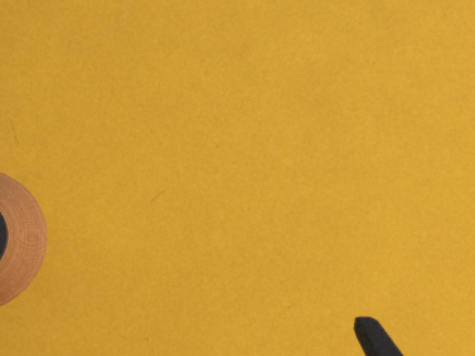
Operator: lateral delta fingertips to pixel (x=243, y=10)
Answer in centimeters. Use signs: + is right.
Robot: 6.8
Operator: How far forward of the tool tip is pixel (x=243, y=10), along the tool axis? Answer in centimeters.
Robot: 30.7
